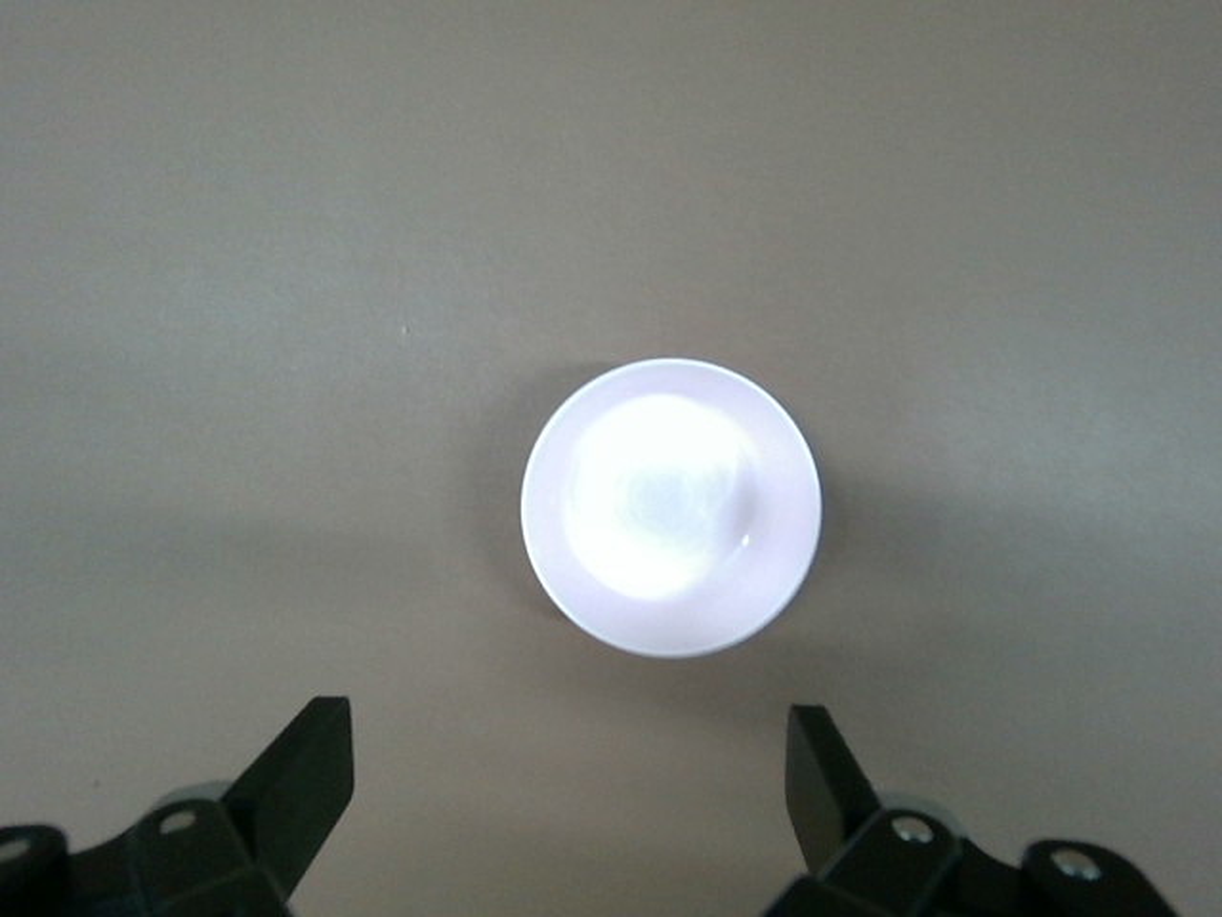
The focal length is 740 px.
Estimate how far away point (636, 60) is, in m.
0.325
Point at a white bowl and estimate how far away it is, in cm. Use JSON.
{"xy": [673, 505], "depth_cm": 33.5}
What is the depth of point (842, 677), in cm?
34.4
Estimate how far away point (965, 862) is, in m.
0.101
